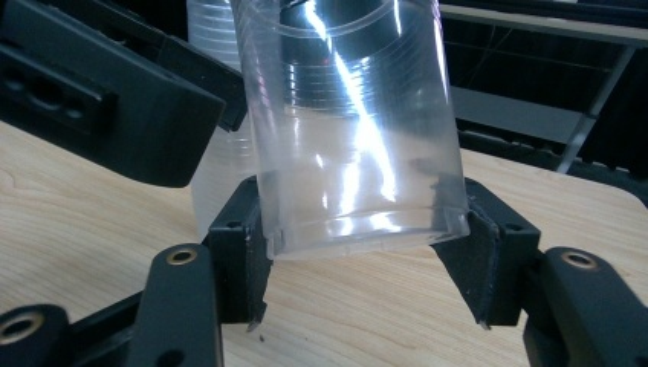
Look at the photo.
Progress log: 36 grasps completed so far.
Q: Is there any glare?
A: Yes, bright white reflections streak across the shiny clear surface in the middle of the photo.
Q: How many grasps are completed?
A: 36 grasps have been completed so far.
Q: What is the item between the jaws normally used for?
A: Holding drinks
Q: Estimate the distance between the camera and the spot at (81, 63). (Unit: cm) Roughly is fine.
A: 6
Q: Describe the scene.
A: A black robotic gripper holds a clear plastic cup upside down or tilted above a light wood-grain table. More clear ridged plastic is visible behind it, and another black mechanical part reaches in from the upper left. The background is mostly dark, with a grey shelf or frame on the right.
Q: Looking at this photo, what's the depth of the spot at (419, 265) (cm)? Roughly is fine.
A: 28
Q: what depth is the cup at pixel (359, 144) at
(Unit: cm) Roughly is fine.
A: 7
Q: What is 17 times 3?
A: 51
